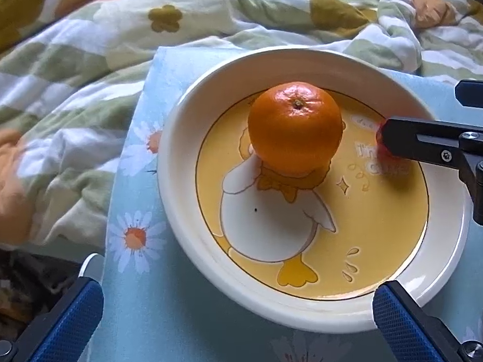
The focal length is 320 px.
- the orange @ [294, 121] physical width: 0.06 m
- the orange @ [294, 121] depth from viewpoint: 0.17 m
